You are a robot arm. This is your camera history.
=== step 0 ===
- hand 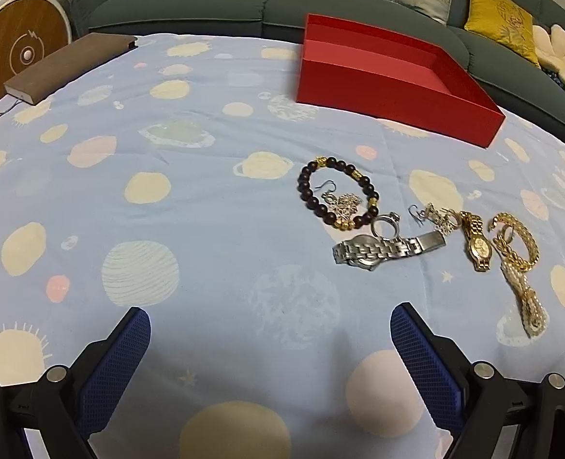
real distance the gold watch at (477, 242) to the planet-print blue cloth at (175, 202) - 0.223 meters
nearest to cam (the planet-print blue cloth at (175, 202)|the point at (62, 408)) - the point at (62, 408)
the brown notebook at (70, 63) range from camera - 0.312 meters
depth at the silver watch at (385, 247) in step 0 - 0.183 meters
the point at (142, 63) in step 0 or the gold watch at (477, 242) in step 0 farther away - the point at (142, 63) in step 0
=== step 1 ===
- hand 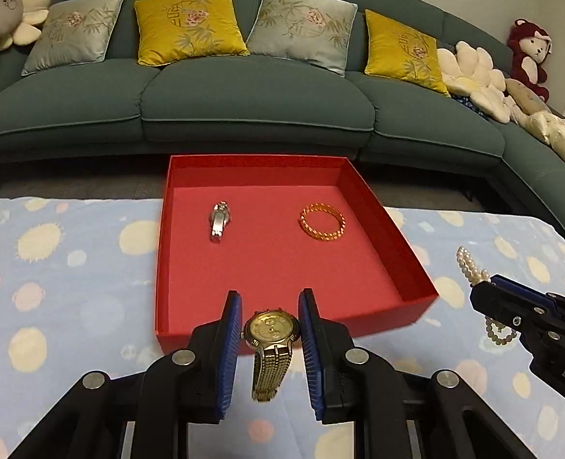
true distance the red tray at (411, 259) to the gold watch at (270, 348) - 0.223 meters
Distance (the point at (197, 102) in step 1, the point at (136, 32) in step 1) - 0.611 meters
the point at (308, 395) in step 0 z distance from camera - 0.130 meters
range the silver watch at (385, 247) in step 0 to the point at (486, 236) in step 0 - 0.105 meters
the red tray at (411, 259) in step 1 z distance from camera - 0.283 meters
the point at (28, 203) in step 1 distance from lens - 0.304 meters
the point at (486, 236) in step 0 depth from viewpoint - 0.207 meters
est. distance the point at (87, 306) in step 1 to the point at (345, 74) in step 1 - 1.201 meters
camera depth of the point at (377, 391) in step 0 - 0.132 meters
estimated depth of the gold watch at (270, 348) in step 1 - 0.105 meters
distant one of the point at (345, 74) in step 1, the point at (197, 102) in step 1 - the point at (345, 74) in step 1
